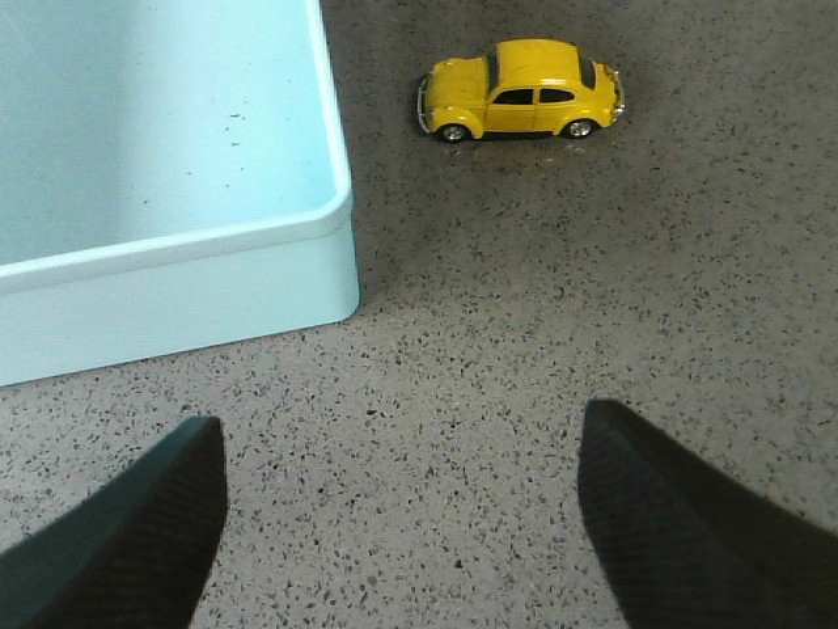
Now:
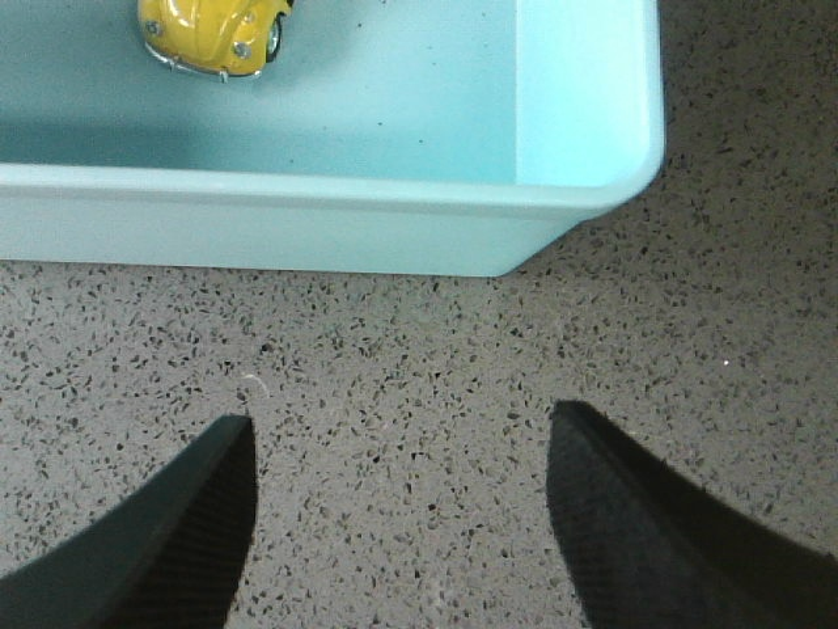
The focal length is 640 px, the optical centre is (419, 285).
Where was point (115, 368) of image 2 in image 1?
[77, 447]
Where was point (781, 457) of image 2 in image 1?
[564, 396]
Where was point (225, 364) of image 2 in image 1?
[157, 425]
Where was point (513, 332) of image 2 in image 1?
[362, 355]
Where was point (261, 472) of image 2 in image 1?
hidden
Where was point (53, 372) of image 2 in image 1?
[31, 460]
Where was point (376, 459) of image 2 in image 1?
[275, 466]
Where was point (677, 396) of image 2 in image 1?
[484, 371]
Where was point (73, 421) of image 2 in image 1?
[49, 491]
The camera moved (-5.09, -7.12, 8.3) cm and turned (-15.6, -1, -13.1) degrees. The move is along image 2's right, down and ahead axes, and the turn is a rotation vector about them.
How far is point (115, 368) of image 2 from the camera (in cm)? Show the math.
Match in image 1: (77, 447)
Lens distortion: small
With the camera's turn undone = (77, 447) rotated by (15.6, 1, 13.1) degrees = (89, 192)
Parallax in y = 192 - 368 = -176 px
Pixels from centre = 192 - 285 = -93 px
Depth = (focal length * move down - pixels from centre * move ahead) / parallax = (640 * (-7.12) - (-93) * 8.3) / (-176) = (-4556.8 - (-771.9)) / (-176) = -3784.9 / (-176) = 21.5 cm
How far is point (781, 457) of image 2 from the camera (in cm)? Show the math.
Match in image 1: (564, 396)
Lens distortion: small
With the camera's turn undone = (564, 396) rotated by (15.6, 1, 13.1) degrees = (564, 253)
Parallax in x = 564 - 781 = -217 px
Pixels from centre = 564 - 419 = 145 px
Depth = (focal length * move right - pixels from centre * move ahead) / parallax = (640 * (-5.09) - 145 * 8.3) / (-217) = (-3257.6 - 1203.5) / (-217) = -4461.1 / (-217) = 20.6 cm
